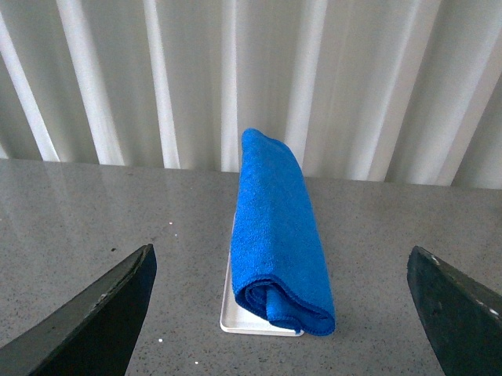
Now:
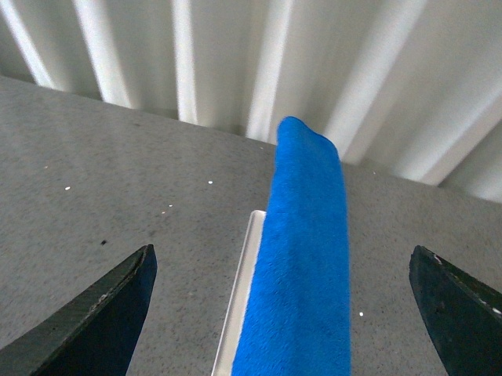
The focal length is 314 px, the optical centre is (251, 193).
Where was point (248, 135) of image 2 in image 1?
[223, 169]
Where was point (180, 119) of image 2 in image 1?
[166, 166]
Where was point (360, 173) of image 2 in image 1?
[319, 181]
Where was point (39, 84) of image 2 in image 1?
[46, 159]
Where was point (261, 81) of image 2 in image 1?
[225, 121]
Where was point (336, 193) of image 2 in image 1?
[293, 168]
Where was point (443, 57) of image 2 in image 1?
[349, 79]
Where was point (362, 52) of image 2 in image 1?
[293, 85]
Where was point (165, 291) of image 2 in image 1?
[171, 273]
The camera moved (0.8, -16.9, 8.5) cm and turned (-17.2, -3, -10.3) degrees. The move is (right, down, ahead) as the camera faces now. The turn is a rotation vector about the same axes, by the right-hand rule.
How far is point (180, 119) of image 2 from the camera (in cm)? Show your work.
In image 1: (166, 166)
Lens distortion: small
With the camera's turn undone = (166, 166) rotated by (17.2, 3, 10.3) degrees = (193, 52)
Disparity in y = 52 - 119 = -67 px
Pixels from centre = 52 - 193 = -141 px
Depth = (focal length * move down - pixels from centre * move ahead) / disparity = (314 * (-16.9) - (-141) * 8.5) / (-67) = (-5306.6 - (-1198.5)) / (-67) = -4108.1 / (-67) = 61.3 cm
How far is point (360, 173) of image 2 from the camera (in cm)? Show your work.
In image 1: (319, 181)
Lens distortion: small
With the camera's turn undone = (319, 181) rotated by (17.2, 3, 10.3) degrees = (351, 97)
Disparity in y = 97 - 173 = -76 px
Pixels from centre = 97 - 193 = -96 px
Depth = (focal length * move down - pixels from centre * move ahead) / disparity = (314 * (-16.9) - (-96) * 8.5) / (-76) = (-5306.6 - (-816)) / (-76) = -4490.6 / (-76) = 59.1 cm
